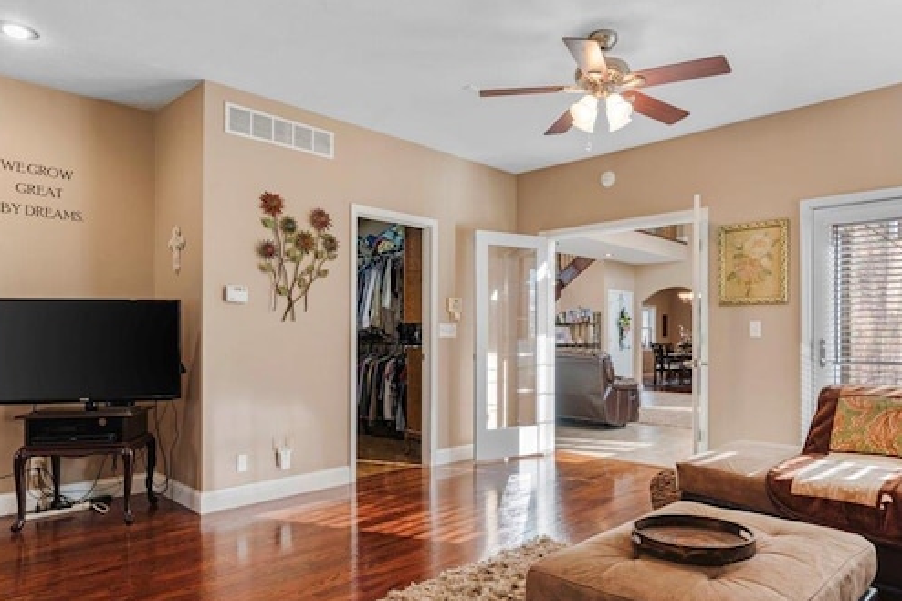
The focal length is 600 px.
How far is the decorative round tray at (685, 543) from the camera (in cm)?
185.9
